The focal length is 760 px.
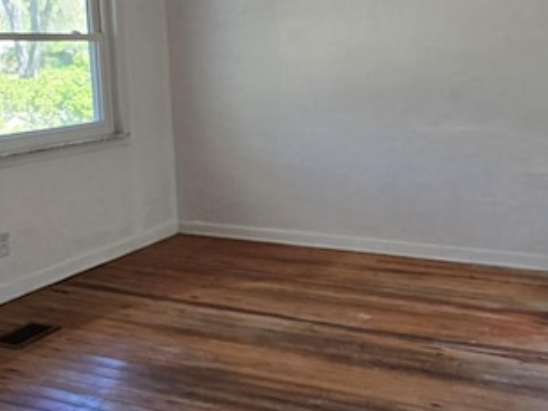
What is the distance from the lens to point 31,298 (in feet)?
14.2

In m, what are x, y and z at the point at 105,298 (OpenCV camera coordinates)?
(-0.91, 0.50, 4.29)

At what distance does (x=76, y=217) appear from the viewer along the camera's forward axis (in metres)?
4.71

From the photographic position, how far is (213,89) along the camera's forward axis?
5261mm

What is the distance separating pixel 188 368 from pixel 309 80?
227 centimetres

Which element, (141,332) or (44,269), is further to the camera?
(44,269)

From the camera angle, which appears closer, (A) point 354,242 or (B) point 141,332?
(B) point 141,332

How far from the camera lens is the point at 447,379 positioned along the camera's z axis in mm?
3072

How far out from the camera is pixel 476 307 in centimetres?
387

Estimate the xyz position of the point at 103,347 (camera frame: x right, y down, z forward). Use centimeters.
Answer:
(-77, 65, 361)

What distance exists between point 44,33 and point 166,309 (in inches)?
68.8

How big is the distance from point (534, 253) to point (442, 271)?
1.82 ft

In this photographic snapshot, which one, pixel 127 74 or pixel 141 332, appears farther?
pixel 127 74

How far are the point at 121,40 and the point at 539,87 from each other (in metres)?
2.61

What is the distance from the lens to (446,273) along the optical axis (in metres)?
4.47

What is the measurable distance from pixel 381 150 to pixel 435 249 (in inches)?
28.1

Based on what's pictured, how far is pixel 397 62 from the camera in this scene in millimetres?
4615

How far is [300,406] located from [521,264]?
83.5 inches

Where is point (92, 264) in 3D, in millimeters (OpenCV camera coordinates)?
(-1111, 357, 4840)

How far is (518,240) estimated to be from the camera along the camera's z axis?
4.47m

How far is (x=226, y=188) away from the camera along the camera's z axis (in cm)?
539
